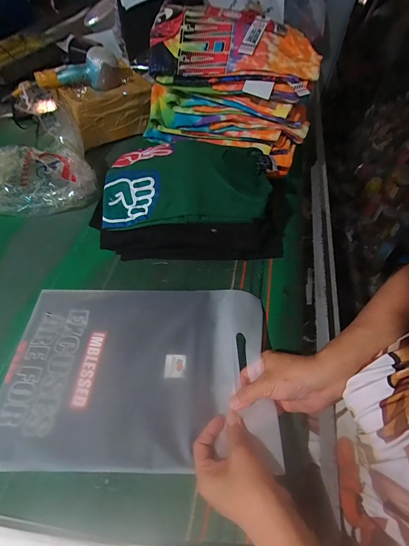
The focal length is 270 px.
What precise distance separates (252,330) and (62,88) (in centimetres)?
71.0

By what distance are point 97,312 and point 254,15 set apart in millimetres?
577

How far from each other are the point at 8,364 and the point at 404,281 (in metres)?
0.537

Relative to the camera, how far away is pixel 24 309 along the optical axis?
1.447 ft

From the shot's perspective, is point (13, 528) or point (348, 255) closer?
point (13, 528)

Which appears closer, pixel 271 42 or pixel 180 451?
pixel 180 451

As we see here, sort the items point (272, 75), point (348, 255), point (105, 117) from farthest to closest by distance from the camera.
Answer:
1. point (348, 255)
2. point (105, 117)
3. point (272, 75)

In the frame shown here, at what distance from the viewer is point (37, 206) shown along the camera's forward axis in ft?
1.826

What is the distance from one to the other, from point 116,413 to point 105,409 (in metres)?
0.015

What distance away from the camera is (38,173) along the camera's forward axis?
0.591 meters

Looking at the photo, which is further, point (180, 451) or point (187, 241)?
point (187, 241)

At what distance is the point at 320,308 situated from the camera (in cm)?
43.4

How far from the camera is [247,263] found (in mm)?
495

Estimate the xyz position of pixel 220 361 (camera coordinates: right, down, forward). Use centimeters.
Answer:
(2.2, 12.0, 37.1)

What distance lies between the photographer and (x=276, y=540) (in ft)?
0.737

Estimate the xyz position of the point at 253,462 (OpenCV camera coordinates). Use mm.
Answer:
(48, 186, 267)

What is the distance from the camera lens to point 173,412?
0.340 m

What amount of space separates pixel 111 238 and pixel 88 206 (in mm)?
172

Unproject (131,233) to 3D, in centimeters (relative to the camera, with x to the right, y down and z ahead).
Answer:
(-12.2, -6.7, 45.5)

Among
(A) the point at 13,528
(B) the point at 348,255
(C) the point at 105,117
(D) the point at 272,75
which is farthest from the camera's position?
(B) the point at 348,255

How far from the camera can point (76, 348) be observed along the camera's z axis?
39.0cm

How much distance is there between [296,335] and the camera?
426 millimetres

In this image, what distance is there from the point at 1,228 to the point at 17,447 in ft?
1.327
